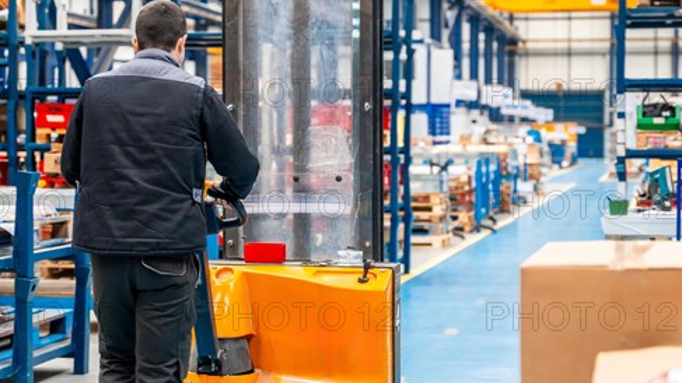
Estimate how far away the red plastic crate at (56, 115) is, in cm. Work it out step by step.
Opposite edges: (34, 113), (71, 113)
Physical size ~ 32.2 cm
Size in pixels = 71 - 34 = 37 px
Focal length ~ 990 px
Depth = focal length * physical size / size in pixels = 990 * 32.2 / 37 = 861.6 cm
